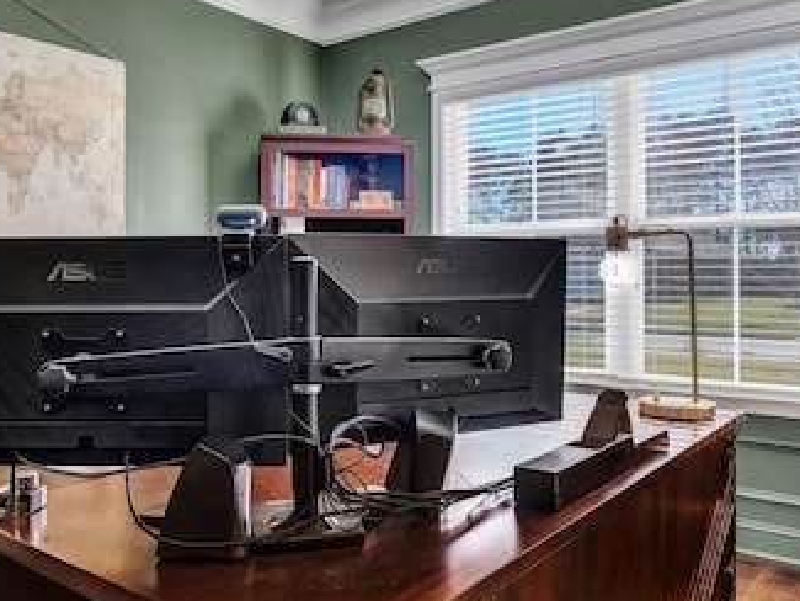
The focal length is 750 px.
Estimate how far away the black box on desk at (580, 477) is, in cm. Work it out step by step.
Edge pixels: (513, 499), (665, 431)
Actual size ≈ 25.6 cm
Size in the image = √((665 - 513)² + (499 - 431)²) = 167 px
Distance from the camera = focal length × actual size / size in the image = 750 × 25.6 / 167 = 115.0 cm
